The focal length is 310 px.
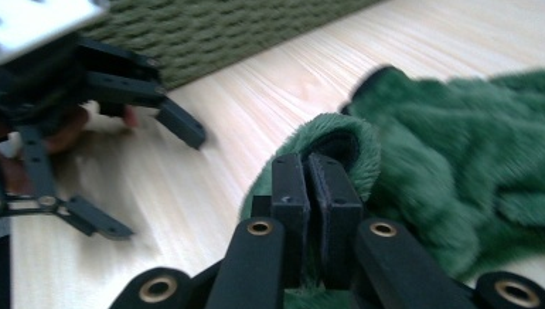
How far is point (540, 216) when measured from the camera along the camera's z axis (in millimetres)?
126

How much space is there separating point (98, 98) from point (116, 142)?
66 mm

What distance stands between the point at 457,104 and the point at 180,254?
0.183 meters

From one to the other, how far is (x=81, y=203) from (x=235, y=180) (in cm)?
9.3

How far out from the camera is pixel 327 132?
0.352 ft

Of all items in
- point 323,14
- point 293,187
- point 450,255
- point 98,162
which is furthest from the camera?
point 323,14

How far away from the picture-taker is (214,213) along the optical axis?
0.656 ft

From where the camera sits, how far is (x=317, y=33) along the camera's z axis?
329mm

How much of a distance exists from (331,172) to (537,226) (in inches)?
4.11

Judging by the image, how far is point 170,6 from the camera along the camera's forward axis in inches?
9.71

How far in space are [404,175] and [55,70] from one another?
0.202 meters

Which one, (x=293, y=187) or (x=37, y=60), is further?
(x=37, y=60)

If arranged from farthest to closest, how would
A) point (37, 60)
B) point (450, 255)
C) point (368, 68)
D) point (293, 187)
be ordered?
1. point (368, 68)
2. point (37, 60)
3. point (450, 255)
4. point (293, 187)

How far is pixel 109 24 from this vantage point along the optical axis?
0.233 m

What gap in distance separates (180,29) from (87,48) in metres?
0.085

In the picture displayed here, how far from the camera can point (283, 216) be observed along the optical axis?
0.075 meters

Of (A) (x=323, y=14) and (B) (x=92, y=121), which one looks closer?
(B) (x=92, y=121)

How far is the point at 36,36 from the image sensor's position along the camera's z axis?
0.470 feet

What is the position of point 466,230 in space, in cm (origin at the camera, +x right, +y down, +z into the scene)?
(8.6, 3.3, 13.5)

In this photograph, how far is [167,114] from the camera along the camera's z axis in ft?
0.726

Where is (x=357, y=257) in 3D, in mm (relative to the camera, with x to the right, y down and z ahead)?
(19, 23, 70)

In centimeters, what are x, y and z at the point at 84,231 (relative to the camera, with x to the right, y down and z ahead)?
(-10.7, 4.4, 17.4)
